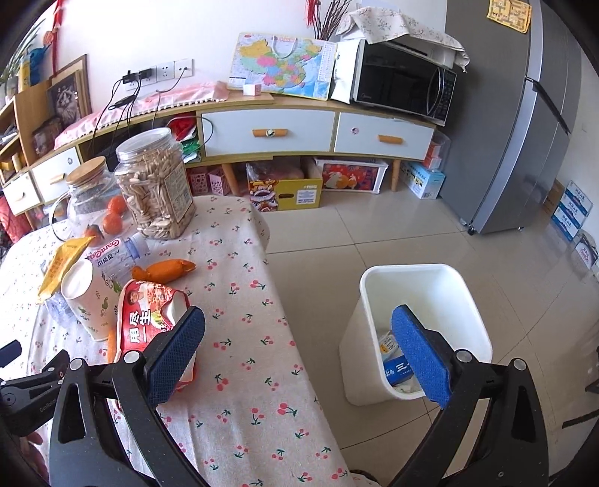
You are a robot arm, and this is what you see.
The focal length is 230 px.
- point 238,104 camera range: 64 cm
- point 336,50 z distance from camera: 69 cm
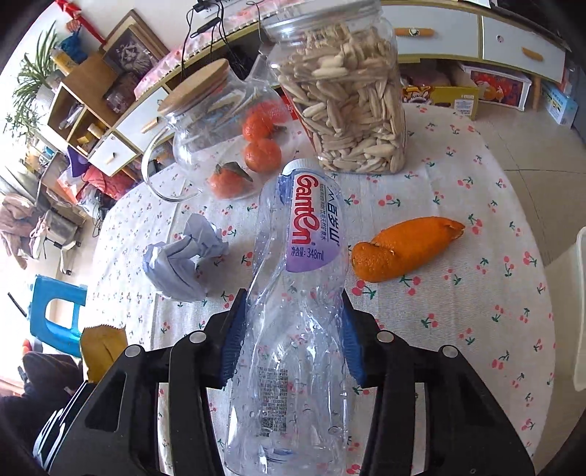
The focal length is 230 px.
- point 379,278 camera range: 15 cm
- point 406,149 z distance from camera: 19 cm
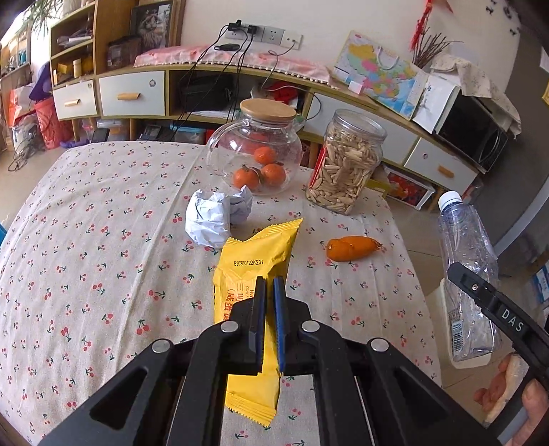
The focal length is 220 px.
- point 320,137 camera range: 81 cm
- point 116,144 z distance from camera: 36 cm
